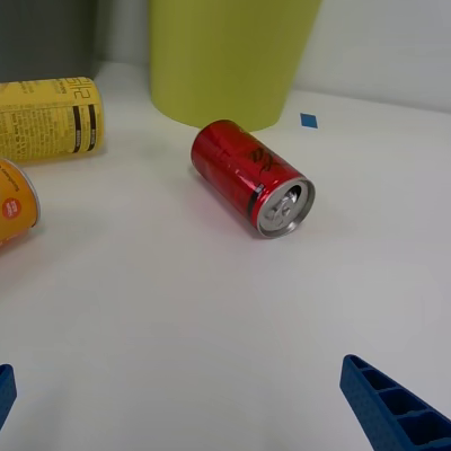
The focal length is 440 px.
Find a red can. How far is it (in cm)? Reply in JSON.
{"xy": [273, 196], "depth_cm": 31.0}
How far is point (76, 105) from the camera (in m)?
0.364
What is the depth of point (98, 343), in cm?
24.9
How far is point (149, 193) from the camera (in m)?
0.371
